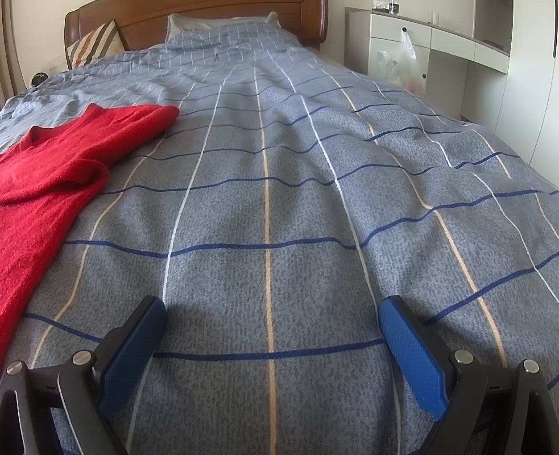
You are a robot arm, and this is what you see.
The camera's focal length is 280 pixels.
Which has the larger depth value, the spot at (473, 220) or the plastic bag seen at (401, 58)?
[a] the plastic bag seen at (401, 58)
[b] the spot at (473, 220)
=> a
The white dresser seen at (423, 35) further away than the spot at (56, 260)?
[a] No
[b] Yes
=> b
Estimate the camera's range to the spot at (276, 263).
[a] 116 mm
[b] 71 mm
=> a
Determine whether the spot at (226, 181) is located at a distance greater than 400 mm from the camera.
[a] No
[b] Yes
=> a
